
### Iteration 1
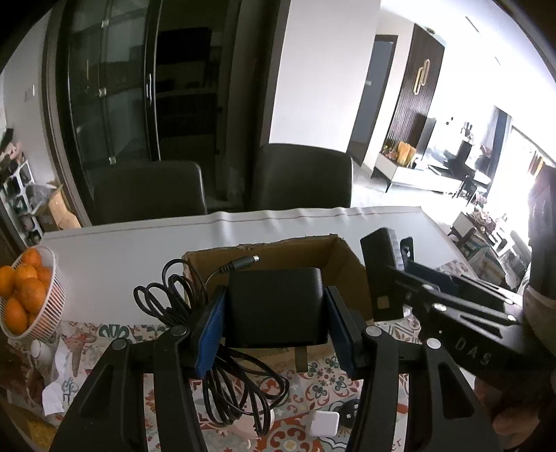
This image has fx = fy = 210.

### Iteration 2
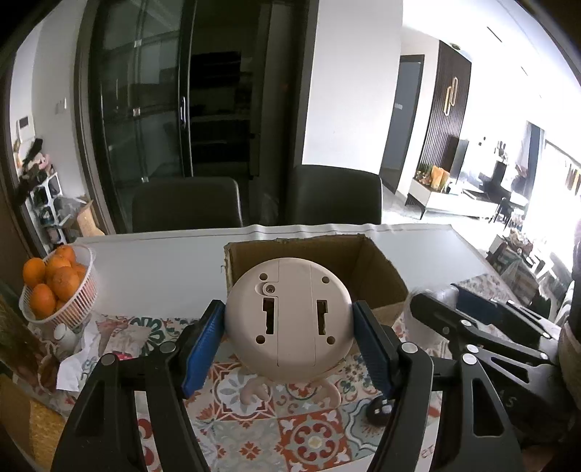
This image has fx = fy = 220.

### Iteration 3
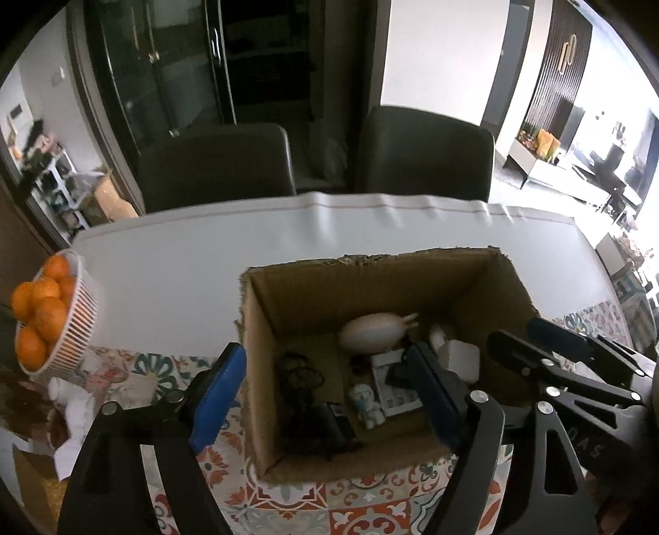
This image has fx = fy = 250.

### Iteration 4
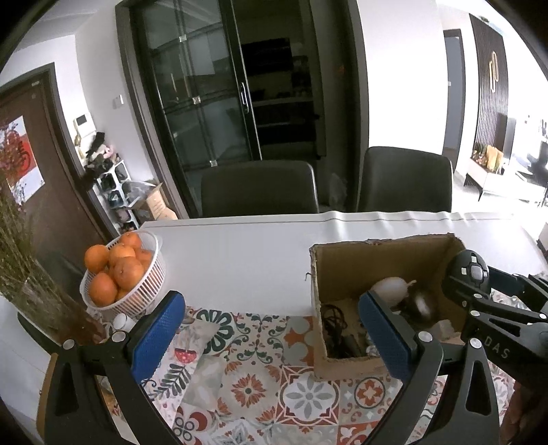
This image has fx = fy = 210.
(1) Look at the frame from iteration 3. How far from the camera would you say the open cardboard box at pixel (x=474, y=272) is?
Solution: 21.7 centimeters
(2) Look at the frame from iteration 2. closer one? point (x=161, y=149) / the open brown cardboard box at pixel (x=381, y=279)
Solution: the open brown cardboard box at pixel (x=381, y=279)
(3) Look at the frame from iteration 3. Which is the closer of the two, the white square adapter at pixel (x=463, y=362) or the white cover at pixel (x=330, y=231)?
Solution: the white square adapter
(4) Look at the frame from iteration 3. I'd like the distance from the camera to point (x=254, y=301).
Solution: 19.0 centimeters
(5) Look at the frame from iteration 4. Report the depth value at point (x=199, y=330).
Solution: 30.1 centimeters
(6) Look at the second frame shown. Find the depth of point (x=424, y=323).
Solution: 12.0 centimeters
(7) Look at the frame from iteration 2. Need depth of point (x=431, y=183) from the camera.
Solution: 218.8 centimeters
